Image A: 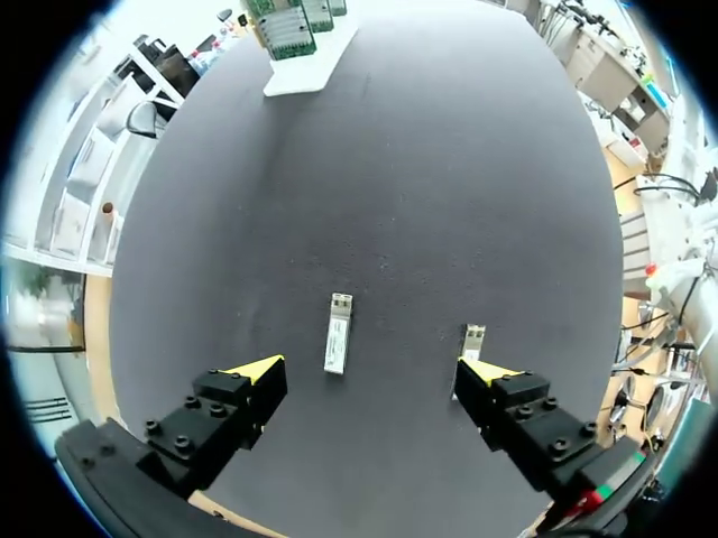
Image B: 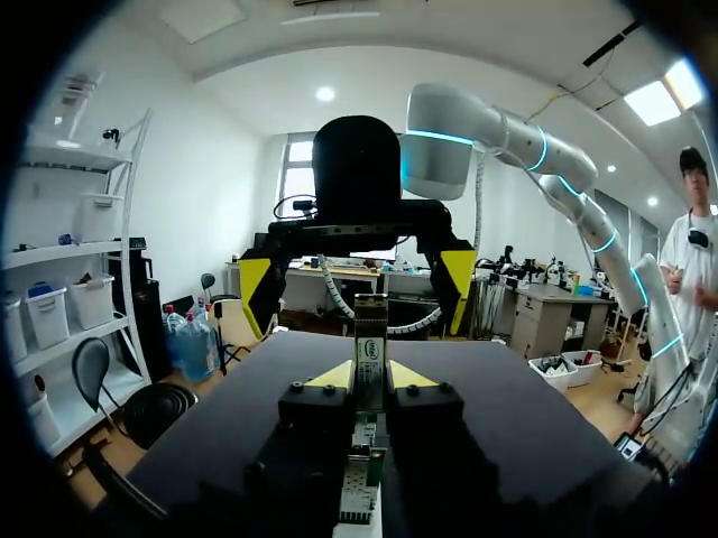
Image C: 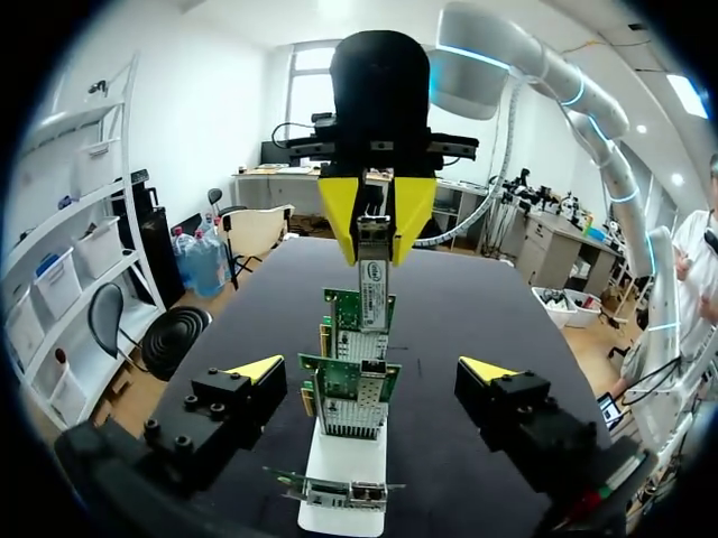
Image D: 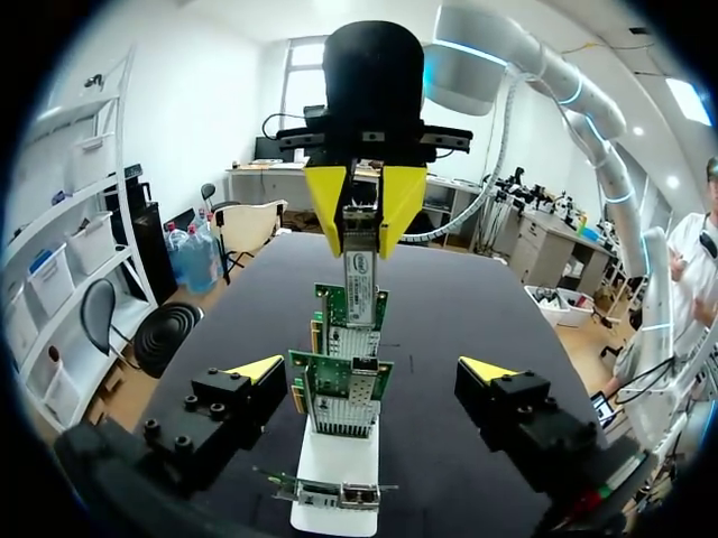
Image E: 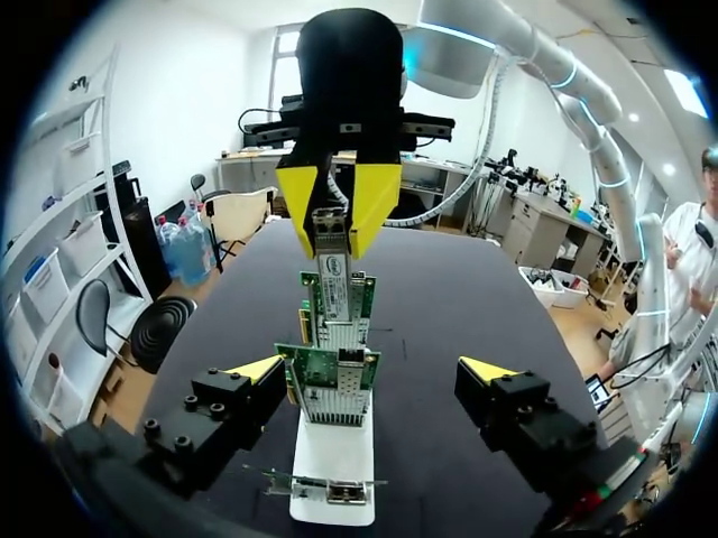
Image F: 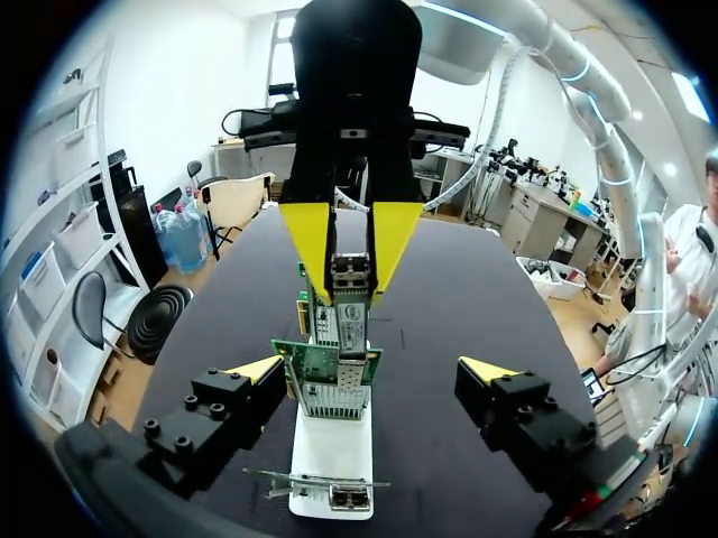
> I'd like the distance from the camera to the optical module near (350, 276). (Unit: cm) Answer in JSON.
{"value_cm": 11.8}
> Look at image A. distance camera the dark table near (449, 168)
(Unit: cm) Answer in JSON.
{"value_cm": 17.8}
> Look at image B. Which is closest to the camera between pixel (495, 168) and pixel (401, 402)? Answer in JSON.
{"value": "pixel (401, 402)"}
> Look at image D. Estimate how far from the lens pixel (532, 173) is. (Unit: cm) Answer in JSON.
{"value_cm": 227.3}
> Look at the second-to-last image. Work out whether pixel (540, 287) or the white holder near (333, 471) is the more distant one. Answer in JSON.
{"value": "pixel (540, 287)"}
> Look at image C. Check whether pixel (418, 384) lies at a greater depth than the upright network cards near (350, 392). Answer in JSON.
{"value": true}
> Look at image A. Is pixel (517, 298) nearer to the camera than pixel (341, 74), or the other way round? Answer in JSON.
{"value": "pixel (517, 298)"}
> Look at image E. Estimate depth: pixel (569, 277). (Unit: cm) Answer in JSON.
{"value_cm": 165.9}
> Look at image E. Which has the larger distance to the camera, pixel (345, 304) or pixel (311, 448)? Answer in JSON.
{"value": "pixel (311, 448)"}
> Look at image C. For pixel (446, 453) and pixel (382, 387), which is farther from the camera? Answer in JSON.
{"value": "pixel (446, 453)"}
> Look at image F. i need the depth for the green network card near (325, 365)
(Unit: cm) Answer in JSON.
{"value_cm": 14.0}
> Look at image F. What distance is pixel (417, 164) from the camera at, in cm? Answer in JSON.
{"value_cm": 251.3}
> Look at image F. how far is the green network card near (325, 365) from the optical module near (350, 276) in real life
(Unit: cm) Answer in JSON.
{"value_cm": 6.4}
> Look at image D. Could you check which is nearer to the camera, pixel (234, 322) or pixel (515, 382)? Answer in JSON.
{"value": "pixel (515, 382)"}
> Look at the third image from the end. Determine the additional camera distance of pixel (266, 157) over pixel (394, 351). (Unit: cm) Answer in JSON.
{"value_cm": 226.7}
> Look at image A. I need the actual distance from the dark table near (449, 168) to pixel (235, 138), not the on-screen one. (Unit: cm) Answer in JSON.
{"value_cm": 22.8}
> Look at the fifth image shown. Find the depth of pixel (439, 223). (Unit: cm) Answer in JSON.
{"value_cm": 284.4}
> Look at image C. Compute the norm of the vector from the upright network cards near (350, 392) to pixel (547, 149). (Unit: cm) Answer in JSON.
{"value_cm": 338.0}
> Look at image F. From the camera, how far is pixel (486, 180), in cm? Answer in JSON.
{"value_cm": 226.6}
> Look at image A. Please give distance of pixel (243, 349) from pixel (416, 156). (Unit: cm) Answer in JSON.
{"value_cm": 21.7}
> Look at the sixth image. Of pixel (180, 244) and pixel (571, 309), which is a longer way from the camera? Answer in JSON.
{"value": "pixel (571, 309)"}
